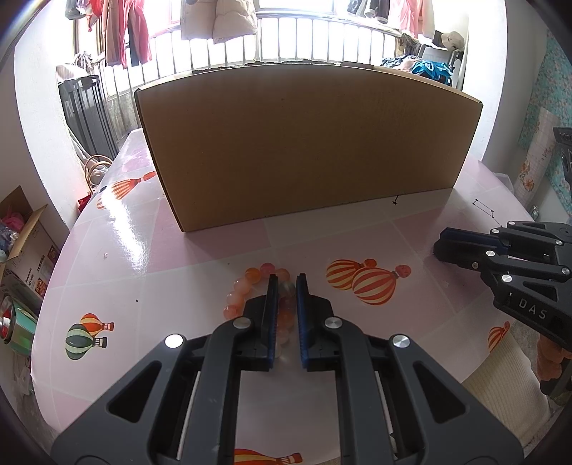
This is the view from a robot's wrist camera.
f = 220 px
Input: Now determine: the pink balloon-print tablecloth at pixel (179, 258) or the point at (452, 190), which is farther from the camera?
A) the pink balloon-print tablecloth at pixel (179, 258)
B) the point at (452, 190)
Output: B) the point at (452, 190)
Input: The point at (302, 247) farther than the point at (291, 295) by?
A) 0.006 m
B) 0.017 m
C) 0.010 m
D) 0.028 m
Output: D) 0.028 m
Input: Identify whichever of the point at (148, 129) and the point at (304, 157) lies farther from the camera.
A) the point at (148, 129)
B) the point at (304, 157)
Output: B) the point at (304, 157)
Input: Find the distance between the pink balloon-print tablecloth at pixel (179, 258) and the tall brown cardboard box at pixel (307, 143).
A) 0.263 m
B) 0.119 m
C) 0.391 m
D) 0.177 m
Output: B) 0.119 m
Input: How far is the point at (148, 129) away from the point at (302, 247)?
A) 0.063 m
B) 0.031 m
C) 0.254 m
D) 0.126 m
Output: D) 0.126 m
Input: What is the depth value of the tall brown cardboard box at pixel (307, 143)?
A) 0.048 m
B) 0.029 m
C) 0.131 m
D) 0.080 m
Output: C) 0.131 m
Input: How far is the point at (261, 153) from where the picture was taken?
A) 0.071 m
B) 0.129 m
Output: B) 0.129 m
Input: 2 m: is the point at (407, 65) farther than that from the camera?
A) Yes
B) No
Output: B) No
